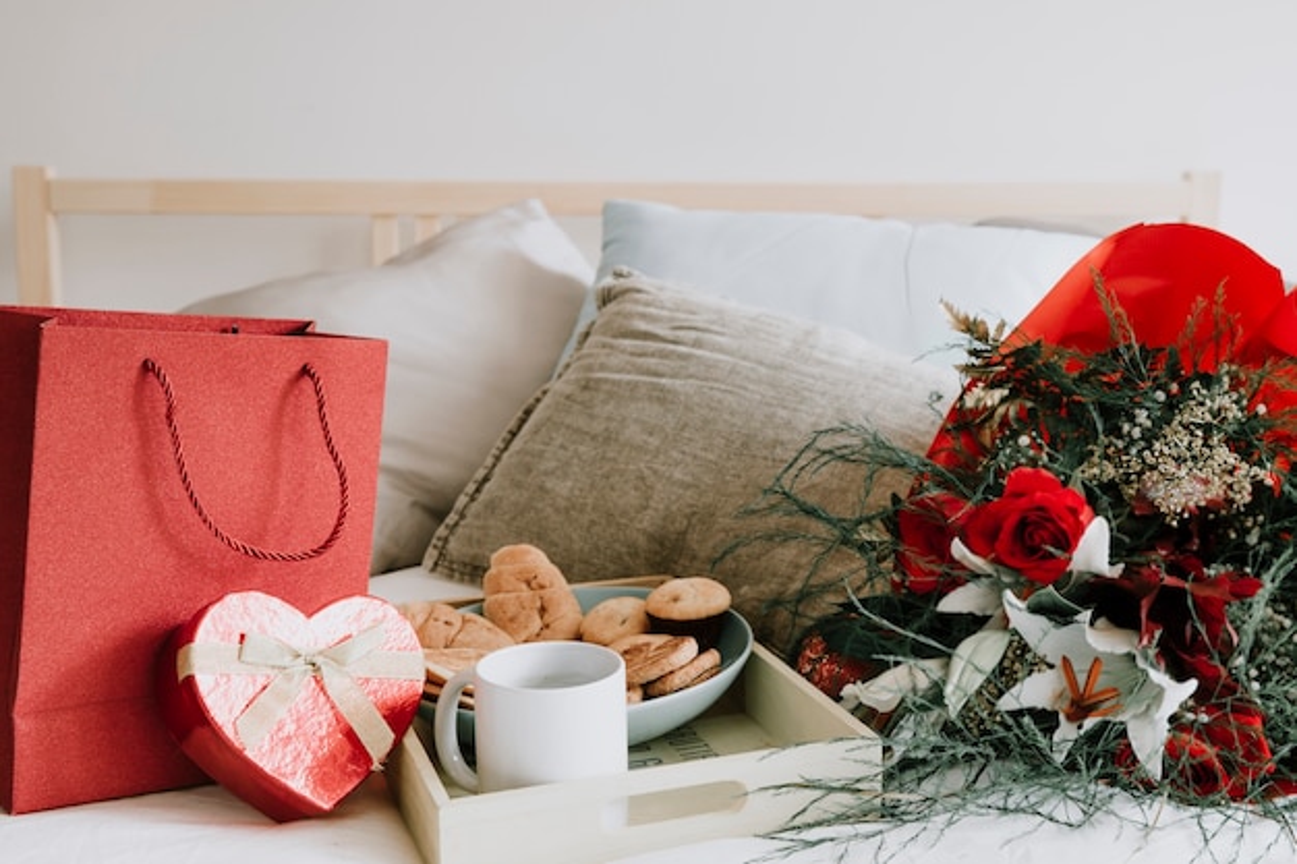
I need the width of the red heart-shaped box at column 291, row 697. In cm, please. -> 16.1 centimeters
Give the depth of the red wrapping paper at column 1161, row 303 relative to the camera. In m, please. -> 1.209 meters
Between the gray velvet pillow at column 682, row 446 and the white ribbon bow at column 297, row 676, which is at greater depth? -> the gray velvet pillow
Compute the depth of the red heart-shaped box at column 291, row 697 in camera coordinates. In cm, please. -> 111.0 centimeters
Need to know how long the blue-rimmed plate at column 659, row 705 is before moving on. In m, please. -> 0.225 meters
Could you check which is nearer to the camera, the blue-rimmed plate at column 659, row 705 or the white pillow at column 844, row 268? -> the blue-rimmed plate
